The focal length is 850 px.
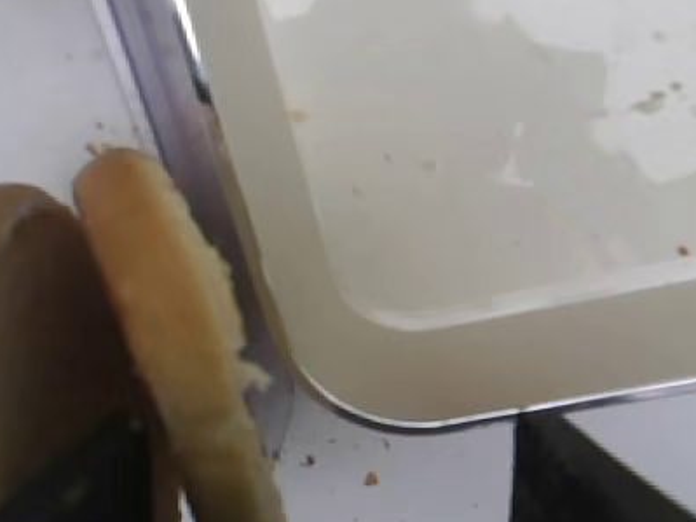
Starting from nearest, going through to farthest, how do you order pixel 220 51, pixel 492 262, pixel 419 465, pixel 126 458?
pixel 126 458, pixel 220 51, pixel 492 262, pixel 419 465

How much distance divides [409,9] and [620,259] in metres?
0.07

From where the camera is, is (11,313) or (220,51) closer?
(11,313)

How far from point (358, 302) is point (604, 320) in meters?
0.05

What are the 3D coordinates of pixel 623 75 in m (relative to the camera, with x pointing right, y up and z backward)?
(0.053, 0.035, -0.167)

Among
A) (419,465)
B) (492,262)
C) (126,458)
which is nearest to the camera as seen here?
(126,458)

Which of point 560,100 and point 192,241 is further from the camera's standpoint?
point 560,100

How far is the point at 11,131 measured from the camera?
17.8cm

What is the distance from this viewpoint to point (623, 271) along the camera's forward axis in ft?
0.60

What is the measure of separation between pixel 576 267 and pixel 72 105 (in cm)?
11.1

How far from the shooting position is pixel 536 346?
182mm

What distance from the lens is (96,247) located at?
0.405 feet

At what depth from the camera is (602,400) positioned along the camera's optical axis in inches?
6.64

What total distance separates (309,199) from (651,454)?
10.4 cm

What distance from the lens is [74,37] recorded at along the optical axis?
0.17m

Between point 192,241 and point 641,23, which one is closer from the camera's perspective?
point 192,241

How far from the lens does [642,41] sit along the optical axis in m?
0.16

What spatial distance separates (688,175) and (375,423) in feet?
0.26

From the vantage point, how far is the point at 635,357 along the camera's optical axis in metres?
0.17

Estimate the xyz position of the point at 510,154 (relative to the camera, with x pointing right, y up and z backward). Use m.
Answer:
(0.033, 0.021, -0.174)

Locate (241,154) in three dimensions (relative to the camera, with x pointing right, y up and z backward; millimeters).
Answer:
(-20, 20, -157)

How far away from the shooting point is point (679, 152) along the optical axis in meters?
0.17
